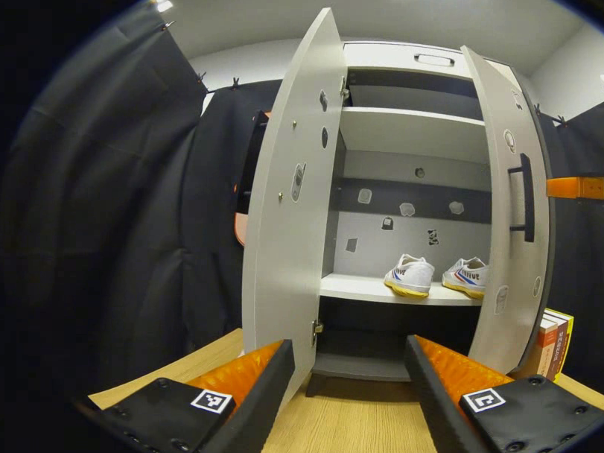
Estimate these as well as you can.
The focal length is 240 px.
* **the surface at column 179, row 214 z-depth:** 91.3 centimetres
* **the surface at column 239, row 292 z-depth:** 98.6 centimetres
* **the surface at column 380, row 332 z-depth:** 59.7 centimetres
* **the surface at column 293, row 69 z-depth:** 22.9 centimetres
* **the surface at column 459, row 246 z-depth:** 59.2 centimetres
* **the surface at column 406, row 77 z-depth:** 46.9 centimetres
